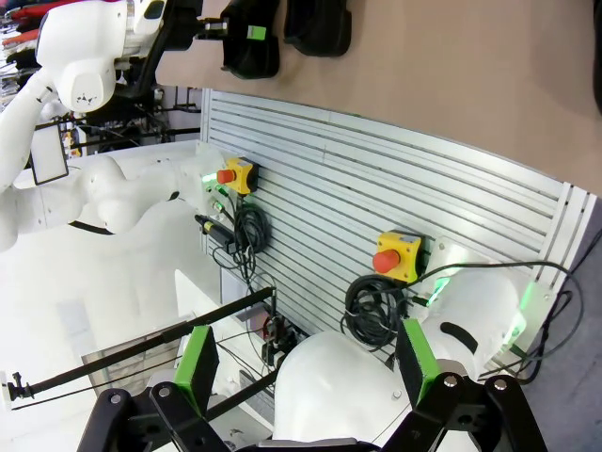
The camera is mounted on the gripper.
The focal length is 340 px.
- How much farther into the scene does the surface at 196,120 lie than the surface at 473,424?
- approx. 2417 mm
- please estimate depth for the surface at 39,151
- approx. 840 mm
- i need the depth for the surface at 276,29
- approx. 538 mm
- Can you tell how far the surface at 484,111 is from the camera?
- approx. 358 mm
